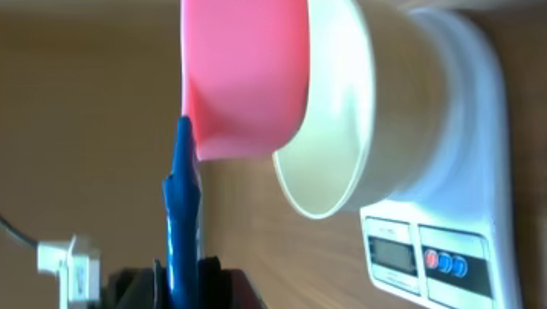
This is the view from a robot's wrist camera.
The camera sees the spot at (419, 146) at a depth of 32 cm.
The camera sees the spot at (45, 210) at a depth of 102 cm.
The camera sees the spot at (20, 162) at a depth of 100 cm.
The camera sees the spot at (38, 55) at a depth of 101 cm.
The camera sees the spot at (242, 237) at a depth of 89 cm.
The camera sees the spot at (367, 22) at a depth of 30 cm.
